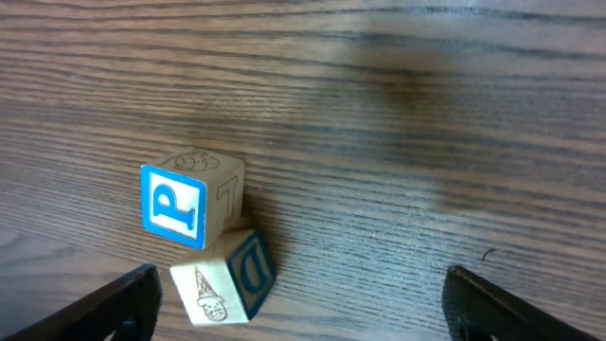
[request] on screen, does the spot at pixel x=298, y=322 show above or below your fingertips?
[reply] below
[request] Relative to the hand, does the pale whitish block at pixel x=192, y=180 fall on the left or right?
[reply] left
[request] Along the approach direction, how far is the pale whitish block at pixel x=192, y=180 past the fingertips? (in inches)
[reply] about 1.1 in
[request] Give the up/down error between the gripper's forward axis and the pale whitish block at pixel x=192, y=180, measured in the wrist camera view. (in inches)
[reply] up 0.8 in
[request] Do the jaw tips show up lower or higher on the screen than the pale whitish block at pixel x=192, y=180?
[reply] lower
